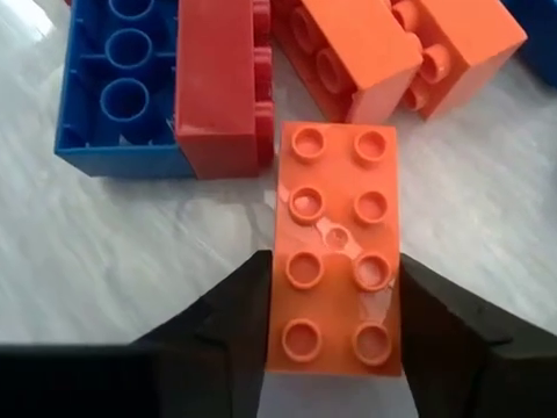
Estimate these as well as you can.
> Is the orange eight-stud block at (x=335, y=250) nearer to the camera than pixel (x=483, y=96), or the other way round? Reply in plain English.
Closer: the orange eight-stud block at (x=335, y=250)
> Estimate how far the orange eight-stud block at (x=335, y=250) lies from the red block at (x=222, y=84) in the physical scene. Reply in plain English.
roughly 4.8 cm
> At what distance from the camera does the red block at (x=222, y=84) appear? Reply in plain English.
Close to 8.9 cm.
